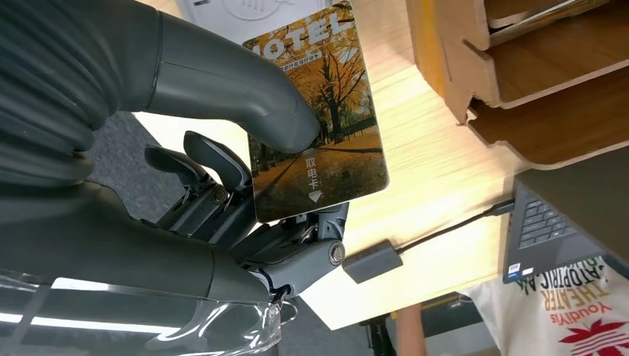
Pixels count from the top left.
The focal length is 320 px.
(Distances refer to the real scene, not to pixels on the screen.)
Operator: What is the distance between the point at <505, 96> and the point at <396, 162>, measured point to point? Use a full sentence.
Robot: As the crow flies, the point at <505, 96> to the point at <396, 162> is 0.184 metres.
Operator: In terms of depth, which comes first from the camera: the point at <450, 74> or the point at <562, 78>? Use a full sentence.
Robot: Between the point at <450, 74> and the point at <562, 78>, the lens is nearest to the point at <562, 78>.
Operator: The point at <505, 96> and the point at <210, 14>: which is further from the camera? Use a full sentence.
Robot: Between the point at <505, 96> and the point at <210, 14>, the more distant from the lens is the point at <210, 14>.
